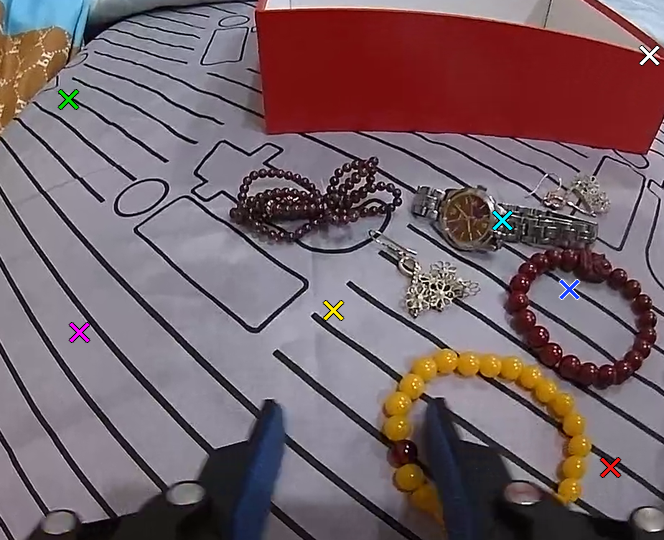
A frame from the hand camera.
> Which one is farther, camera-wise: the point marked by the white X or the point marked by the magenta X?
The point marked by the white X is deeper.
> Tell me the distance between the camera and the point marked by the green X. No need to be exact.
Maybe 25cm.
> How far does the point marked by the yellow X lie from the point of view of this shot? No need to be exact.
The depth is 15cm.
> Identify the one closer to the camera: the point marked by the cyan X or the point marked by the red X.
The point marked by the red X.
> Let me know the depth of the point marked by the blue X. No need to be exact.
Roughly 15cm from the viewpoint.
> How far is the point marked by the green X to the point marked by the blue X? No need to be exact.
About 32cm.
